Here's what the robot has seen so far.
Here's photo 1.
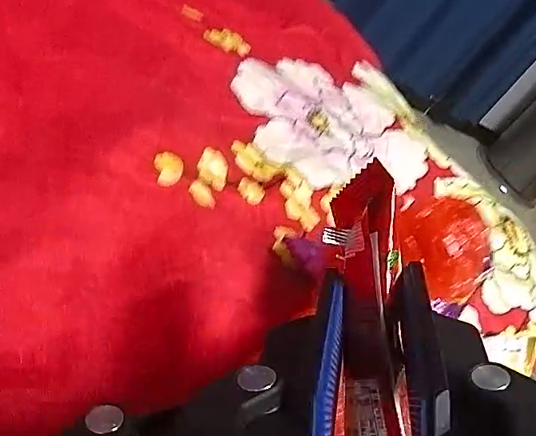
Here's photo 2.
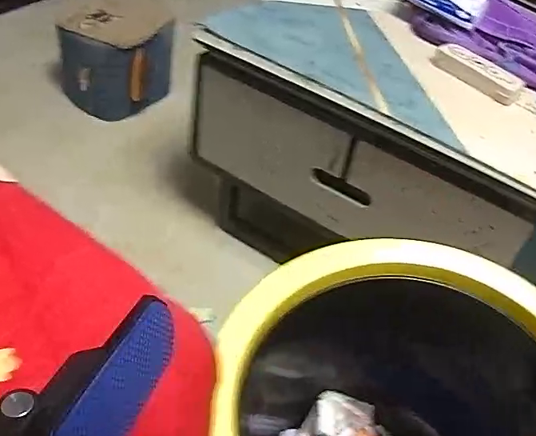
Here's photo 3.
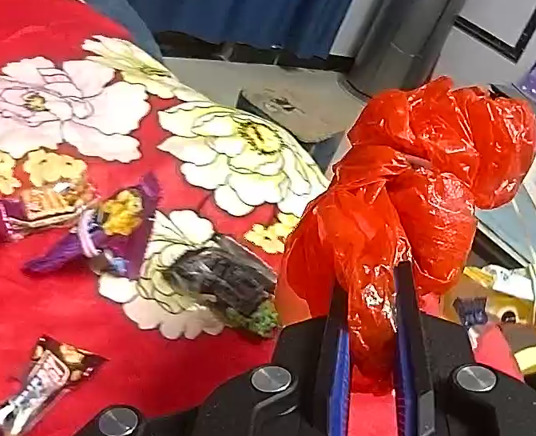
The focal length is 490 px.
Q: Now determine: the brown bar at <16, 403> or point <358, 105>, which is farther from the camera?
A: point <358, 105>
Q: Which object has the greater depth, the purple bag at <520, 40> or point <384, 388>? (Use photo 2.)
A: the purple bag at <520, 40>
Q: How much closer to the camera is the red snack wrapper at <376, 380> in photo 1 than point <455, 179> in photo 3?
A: 0.036 metres
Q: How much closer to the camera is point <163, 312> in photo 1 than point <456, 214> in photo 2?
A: 0.478 metres
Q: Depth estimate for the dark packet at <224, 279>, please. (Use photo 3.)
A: about 0.276 metres
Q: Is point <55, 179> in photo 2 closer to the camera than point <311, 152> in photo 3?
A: yes
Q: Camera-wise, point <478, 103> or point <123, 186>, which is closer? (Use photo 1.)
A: point <123, 186>
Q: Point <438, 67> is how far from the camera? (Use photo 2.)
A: about 0.776 metres
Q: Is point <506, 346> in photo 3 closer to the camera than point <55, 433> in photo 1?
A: no
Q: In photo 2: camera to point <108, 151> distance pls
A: about 1.160 metres
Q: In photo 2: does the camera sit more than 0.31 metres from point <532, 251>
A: yes
